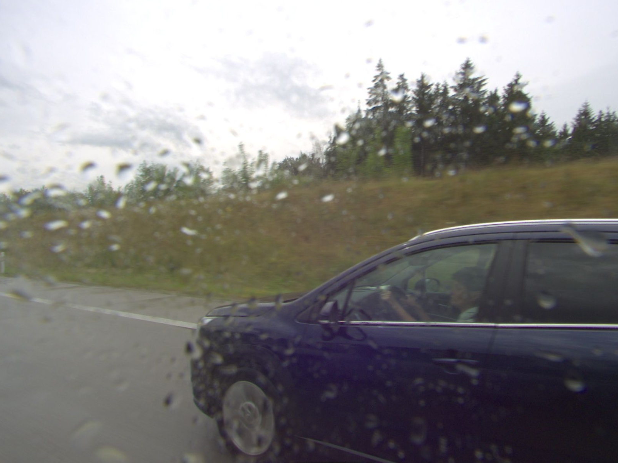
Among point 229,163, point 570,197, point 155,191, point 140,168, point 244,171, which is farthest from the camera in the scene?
point 140,168

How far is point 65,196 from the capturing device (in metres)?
43.4

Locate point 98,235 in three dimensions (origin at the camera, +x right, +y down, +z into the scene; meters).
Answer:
(-14.34, 0.28, 26.65)

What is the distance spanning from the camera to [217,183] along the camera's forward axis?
1319 inches

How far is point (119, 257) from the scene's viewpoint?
69.5 ft

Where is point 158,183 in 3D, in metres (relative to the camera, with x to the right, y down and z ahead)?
(-11.85, -3.66, 30.65)

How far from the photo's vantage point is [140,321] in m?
7.25

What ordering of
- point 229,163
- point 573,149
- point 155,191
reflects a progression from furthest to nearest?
point 573,149
point 155,191
point 229,163

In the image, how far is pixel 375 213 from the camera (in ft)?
51.2

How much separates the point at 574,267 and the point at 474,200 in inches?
543

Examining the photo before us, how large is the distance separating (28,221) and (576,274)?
47.2 meters

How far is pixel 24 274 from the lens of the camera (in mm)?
18424

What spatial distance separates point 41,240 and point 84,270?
14358 mm

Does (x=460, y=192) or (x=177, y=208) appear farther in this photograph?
(x=177, y=208)

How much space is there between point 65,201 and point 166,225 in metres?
26.6

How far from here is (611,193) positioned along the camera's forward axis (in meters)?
11.8

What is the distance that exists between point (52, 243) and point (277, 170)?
1706 cm

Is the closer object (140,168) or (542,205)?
(542,205)

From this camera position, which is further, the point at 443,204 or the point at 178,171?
the point at 178,171

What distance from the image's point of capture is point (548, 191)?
1311 cm

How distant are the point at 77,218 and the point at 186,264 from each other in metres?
20.9

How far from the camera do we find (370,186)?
60.0 ft

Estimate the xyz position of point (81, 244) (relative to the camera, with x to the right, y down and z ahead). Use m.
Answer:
(-15.26, 0.87, 26.29)
